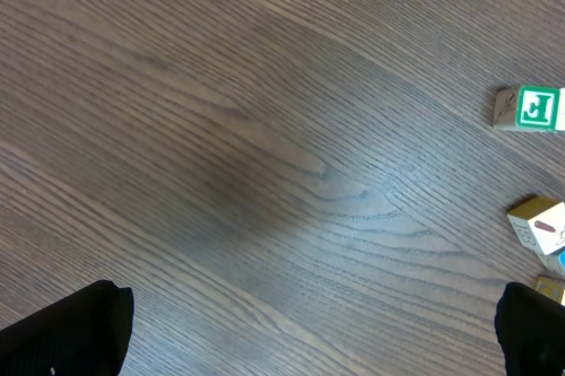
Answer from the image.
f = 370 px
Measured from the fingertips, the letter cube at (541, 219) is 250 millimetres away.
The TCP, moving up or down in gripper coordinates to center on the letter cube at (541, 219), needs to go 77 millimetres down.
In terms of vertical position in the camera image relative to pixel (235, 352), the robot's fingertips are further up.
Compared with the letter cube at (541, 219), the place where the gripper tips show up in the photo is lower.
